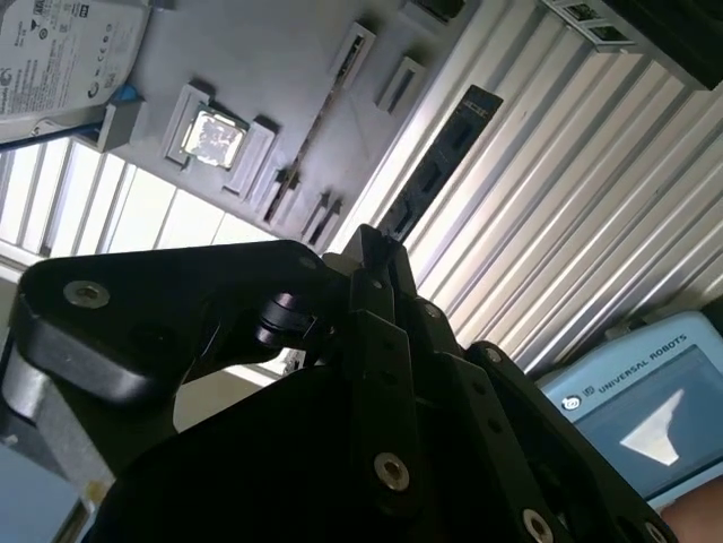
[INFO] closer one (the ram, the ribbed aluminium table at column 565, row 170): the ram
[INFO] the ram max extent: 5 centimeters
